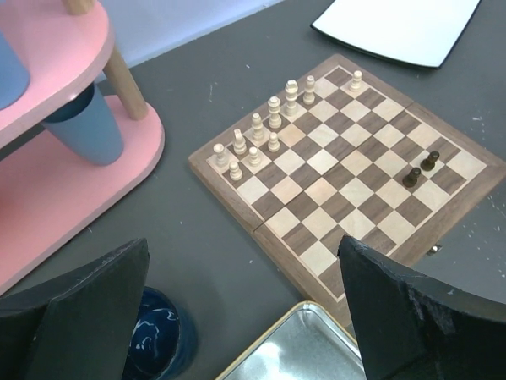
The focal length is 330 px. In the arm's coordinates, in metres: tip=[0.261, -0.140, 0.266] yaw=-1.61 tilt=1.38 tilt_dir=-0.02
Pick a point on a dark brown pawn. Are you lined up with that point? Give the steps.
Dark brown pawn: pixel (427, 164)
Going straight down, the gripper lands at: (270, 330)
Gap right in the image ~ 0.199 m
Gap up in the image ~ 0.179 m
Image right, in the arm's axes = (cos(yaw), sin(yaw)) = (cos(-1.61), sin(-1.61)) = (-0.039, -0.999)
Image up, in the arm's axes = (-sin(yaw), cos(yaw)) = (0.999, -0.039)
Move = gap right * image right + gap up * image up = 0.199 * (-0.039, -0.999) + 0.179 * (0.999, -0.039) = (0.171, -0.206) m
Target = tip + move = (0.261, -0.140) + (0.171, -0.206) = (0.432, -0.346) m
Length of the move = sqrt(0.171**2 + (-0.206)**2) = 0.268 m
Lined up (within 0.02 m)? 0.268 >= 0.02, so no
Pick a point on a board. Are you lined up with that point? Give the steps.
Board: pixel (330, 185)
Going straight down, the gripper lands at: (270, 330)
Gap right in the image ~ 0.083 m
Gap up in the image ~ 0.162 m
Image right, in the arm's axes = (cos(yaw), sin(yaw)) = (cos(-1.61), sin(-1.61)) = (-0.039, -0.999)
Image up, in the arm's axes = (-sin(yaw), cos(yaw)) = (0.999, -0.039)
Move = gap right * image right + gap up * image up = 0.083 * (-0.039, -0.999) + 0.162 * (0.999, -0.039) = (0.159, -0.089) m
Target = tip + move = (0.261, -0.140) + (0.159, -0.089) = (0.420, -0.229) m
Length of the move = sqrt(0.159**2 + (-0.089)**2) = 0.182 m
Lined up (within 0.02 m)? 0.182 >= 0.02, so no
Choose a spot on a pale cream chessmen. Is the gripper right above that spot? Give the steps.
Pale cream chessmen: pixel (274, 103)
Going straight down, the gripper lands at: (270, 330)
Gap right in the image ~ 0.020 m
Gap up in the image ~ 0.259 m
Image right, in the arm's axes = (cos(yaw), sin(yaw)) = (cos(-1.61), sin(-1.61)) = (-0.039, -0.999)
Image up, in the arm's axes = (-sin(yaw), cos(yaw)) = (0.999, -0.039)
Move = gap right * image right + gap up * image up = 0.020 * (-0.039, -0.999) + 0.259 * (0.999, -0.039) = (0.258, -0.030) m
Target = tip + move = (0.261, -0.140) + (0.258, -0.030) = (0.519, -0.170) m
Length of the move = sqrt(0.258**2 + (-0.030)**2) = 0.260 m
Lined up (within 0.02 m)? 0.260 >= 0.02, so no
